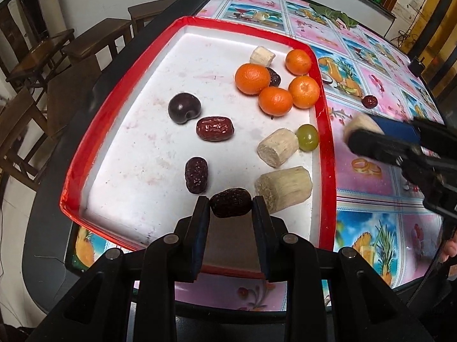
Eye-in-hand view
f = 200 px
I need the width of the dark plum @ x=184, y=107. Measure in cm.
~3.0 centimeters
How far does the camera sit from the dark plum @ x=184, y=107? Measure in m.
~0.163 meters
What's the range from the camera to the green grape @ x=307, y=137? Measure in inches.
~6.7 inches
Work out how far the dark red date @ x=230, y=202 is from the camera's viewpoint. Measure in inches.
~4.6 inches
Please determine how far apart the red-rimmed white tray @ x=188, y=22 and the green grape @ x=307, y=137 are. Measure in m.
~0.240 meters
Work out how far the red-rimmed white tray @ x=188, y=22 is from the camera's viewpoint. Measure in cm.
~24.8 centimeters
